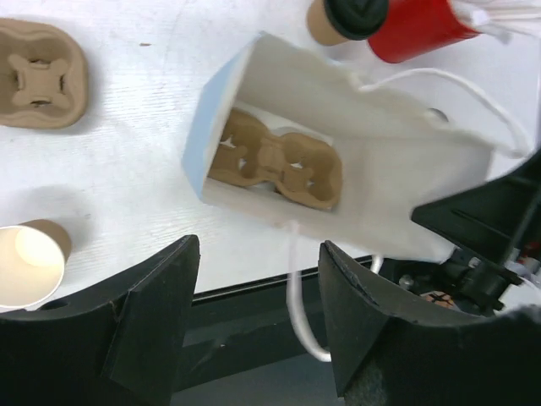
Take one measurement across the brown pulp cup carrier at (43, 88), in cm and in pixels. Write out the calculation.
Real span ≈ 10.4 cm
Edges: (43, 24), (43, 128)
Span in the image = 128 - 24 = 104 px
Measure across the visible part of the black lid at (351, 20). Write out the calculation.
Real span ≈ 6.9 cm
Edges: (329, 20), (384, 20)
Span in the image = 384 - 329 = 55 px
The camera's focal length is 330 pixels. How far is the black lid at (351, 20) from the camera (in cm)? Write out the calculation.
Depth = focal length × real span / span in the image = 330 × 6.9 / 55 = 41.4 cm
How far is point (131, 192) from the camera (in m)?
0.442
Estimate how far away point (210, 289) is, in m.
0.500
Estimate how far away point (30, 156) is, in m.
0.399
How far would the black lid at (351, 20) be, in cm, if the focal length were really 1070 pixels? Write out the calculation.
Depth = focal length × real span / span in the image = 1070 × 6.9 / 55 = 134.2 cm
